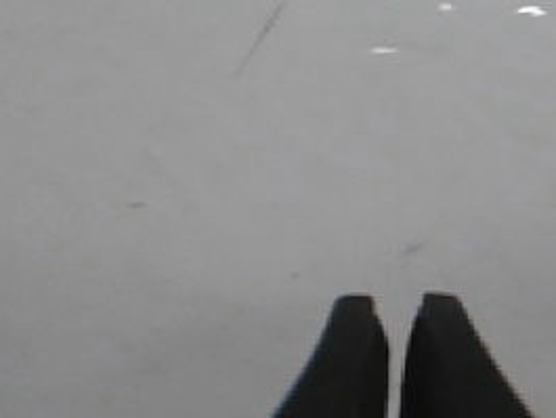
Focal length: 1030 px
(1) I want the one farther from the camera, pixel (49,137) or pixel (515,410).
Solution: pixel (49,137)
(2) Distance of pixel (63,198) from the lens? In millimetres, please. Just the number.
Solution: 171
(3) depth of pixel (481,40)
In millimetres, please. Just the number.
Solution: 173
(4) What's the camera depth reading for pixel (129,221)? In millimetres, please. Just the number.
Solution: 170
